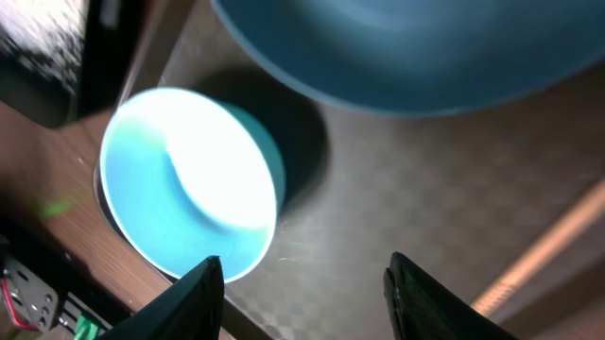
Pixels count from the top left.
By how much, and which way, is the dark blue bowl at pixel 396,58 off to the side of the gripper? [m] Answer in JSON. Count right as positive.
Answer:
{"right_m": 0.049}
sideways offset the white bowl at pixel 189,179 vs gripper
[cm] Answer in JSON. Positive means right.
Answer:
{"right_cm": -8.3}
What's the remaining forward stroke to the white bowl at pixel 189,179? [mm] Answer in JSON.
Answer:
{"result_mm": 131}
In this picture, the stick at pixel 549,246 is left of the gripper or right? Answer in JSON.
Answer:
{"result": "right"}
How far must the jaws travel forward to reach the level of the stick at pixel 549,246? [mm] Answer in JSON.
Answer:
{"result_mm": 64}
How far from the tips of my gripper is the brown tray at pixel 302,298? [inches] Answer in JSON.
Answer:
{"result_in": 5.8}
